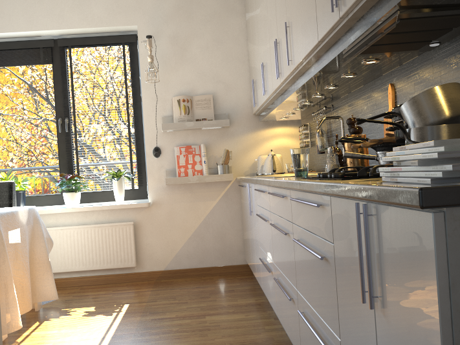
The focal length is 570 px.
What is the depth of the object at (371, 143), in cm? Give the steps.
Opposite edges: (350, 143), (396, 142)
Physical size ≈ 17.2 cm
Apparent size = sqrt((396 - 350)^2 + (143 - 142)^2) = 46 px
Distance = focal length * physical size / apparent size = 570 * 17.2 / 46 = 213.1 cm
